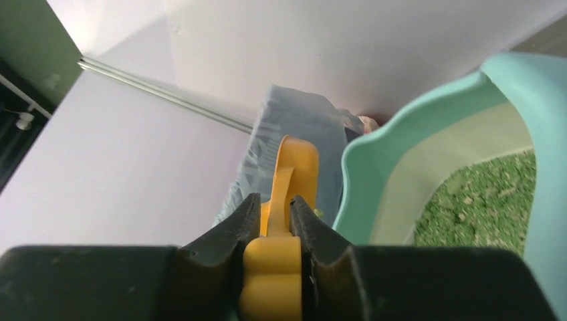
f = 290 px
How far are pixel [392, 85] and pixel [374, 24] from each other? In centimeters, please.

around 16.4 cm

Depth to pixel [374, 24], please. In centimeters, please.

around 49.5 cm

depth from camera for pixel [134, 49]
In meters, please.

around 0.824 m

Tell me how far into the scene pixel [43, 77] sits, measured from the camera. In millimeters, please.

around 2204 mm

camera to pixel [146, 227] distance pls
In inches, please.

around 35.7 in

